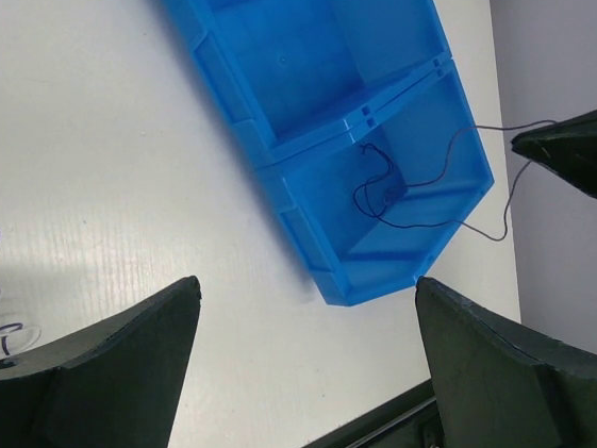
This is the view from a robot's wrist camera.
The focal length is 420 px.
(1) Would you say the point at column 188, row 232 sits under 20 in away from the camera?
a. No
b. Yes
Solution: b
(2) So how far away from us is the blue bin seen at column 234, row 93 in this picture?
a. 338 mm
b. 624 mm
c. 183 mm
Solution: a
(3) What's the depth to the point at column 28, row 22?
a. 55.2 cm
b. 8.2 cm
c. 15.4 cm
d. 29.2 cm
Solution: d
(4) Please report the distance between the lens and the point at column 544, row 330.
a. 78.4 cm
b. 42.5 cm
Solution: a
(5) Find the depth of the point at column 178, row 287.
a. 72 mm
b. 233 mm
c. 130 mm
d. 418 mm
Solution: c
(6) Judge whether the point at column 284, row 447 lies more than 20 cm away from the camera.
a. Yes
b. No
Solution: a
